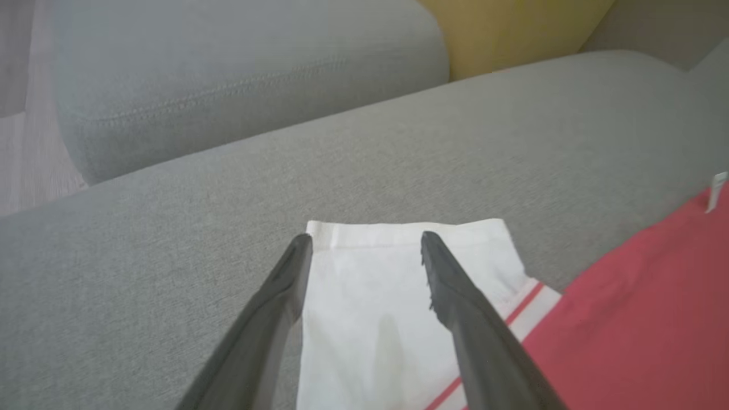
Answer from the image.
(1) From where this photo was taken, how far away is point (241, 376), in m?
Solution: 0.056 m.
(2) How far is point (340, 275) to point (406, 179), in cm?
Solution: 9.2 cm.
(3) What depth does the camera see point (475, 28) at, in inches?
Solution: 17.8 in.
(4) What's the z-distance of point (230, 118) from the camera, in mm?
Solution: 325 mm.
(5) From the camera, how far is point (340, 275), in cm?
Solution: 16.7 cm.
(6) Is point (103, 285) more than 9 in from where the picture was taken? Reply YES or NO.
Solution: NO.
